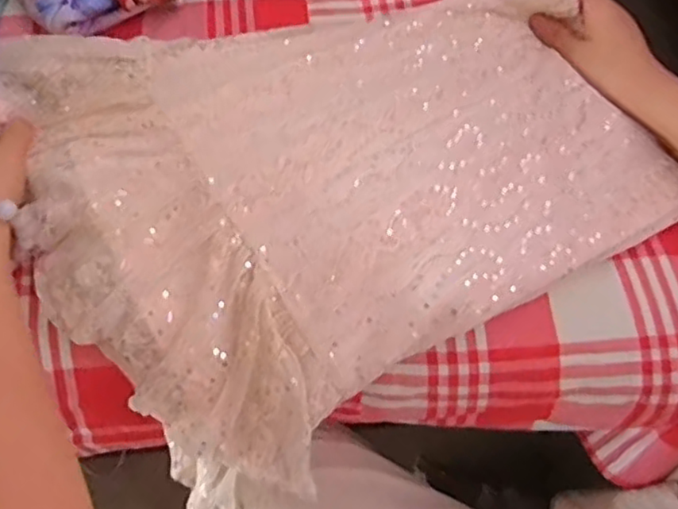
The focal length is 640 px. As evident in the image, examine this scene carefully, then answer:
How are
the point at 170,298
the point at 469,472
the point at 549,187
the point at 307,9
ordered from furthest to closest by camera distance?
the point at 469,472
the point at 307,9
the point at 549,187
the point at 170,298

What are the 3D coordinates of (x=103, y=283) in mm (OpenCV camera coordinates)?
(-150, 17, 401)

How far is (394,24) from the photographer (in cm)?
48.1

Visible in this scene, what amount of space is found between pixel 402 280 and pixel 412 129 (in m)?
0.110

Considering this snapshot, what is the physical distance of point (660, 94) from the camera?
475 mm

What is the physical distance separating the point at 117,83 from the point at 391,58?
202 mm

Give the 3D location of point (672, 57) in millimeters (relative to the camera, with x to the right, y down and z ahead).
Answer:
(587, -350, 1125)

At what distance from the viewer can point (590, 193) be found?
0.450 meters

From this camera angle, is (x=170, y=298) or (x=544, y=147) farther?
(x=544, y=147)

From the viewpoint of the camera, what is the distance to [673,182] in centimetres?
48.0

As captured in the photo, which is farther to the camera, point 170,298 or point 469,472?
point 469,472

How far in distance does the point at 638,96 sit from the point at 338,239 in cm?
25.9

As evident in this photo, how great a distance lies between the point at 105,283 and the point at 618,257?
350 mm

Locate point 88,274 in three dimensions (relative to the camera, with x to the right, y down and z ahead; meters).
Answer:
(-0.160, 0.012, 0.402)

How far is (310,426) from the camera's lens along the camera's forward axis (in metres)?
0.401

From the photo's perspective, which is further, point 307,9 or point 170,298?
point 307,9

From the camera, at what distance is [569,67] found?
19.76 inches

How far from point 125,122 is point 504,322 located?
0.297 metres

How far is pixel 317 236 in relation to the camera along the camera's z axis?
419 millimetres

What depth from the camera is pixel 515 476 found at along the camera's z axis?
83.9 centimetres

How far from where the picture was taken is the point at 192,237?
0.409 m

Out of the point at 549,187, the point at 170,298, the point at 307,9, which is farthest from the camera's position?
the point at 307,9

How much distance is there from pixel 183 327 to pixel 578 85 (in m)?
0.346
